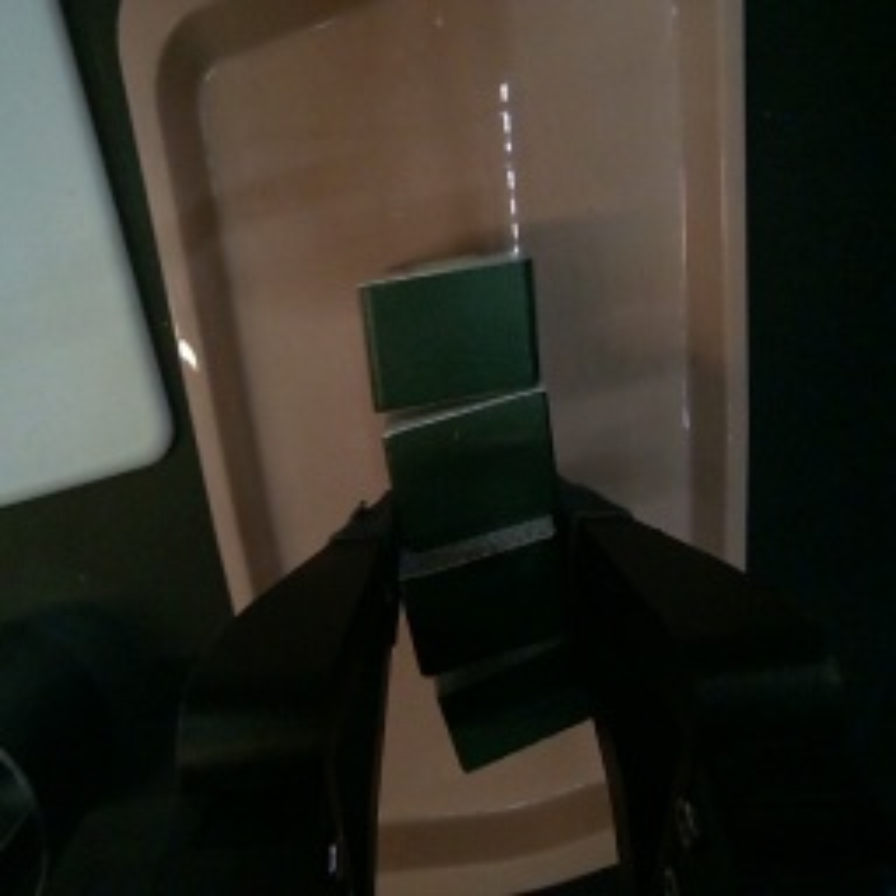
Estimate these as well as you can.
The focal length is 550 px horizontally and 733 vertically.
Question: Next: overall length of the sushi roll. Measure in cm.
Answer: 3.3 cm.

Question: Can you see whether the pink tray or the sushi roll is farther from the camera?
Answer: The pink tray.

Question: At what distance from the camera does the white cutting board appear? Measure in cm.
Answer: 14.9 cm.

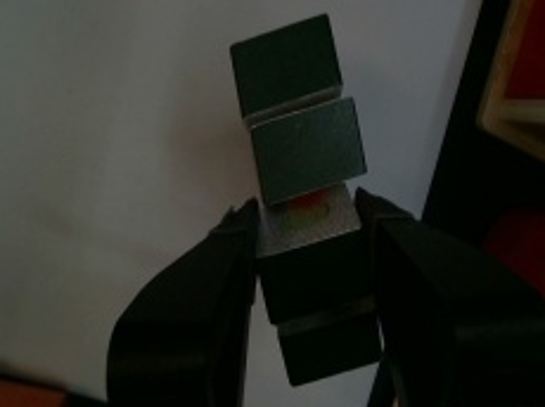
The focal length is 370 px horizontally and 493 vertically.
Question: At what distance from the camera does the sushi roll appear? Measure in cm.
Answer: 11.3 cm.

